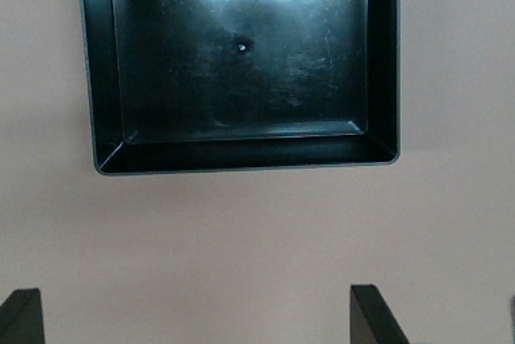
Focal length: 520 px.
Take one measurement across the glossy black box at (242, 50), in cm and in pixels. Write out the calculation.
Physical size ~ 32.6 cm
Opposite edges: (87, 57), (397, 44)
Size in the image = sqrt((397 - 87)**2 + (57 - 44)**2) = 310 px
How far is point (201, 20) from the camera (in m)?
0.63
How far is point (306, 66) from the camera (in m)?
0.63
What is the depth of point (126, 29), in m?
0.63
